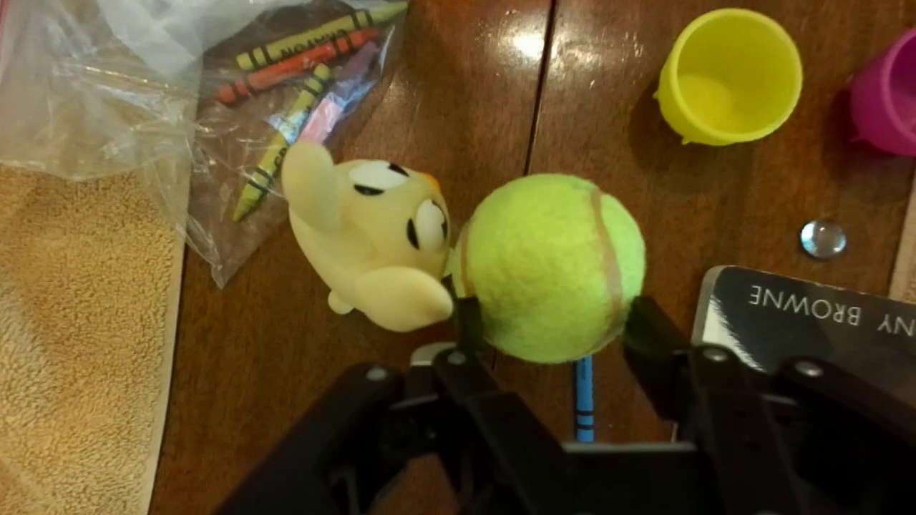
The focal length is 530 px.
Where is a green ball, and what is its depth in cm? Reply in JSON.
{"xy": [554, 265], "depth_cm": 14.7}
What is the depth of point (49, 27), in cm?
19.6
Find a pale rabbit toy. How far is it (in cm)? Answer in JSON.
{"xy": [371, 228], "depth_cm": 15.9}
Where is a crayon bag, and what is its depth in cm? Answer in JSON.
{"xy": [236, 143], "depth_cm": 24.5}
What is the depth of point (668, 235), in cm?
26.0
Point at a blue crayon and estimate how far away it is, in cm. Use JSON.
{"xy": [585, 408], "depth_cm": 25.0}
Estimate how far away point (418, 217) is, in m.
0.168
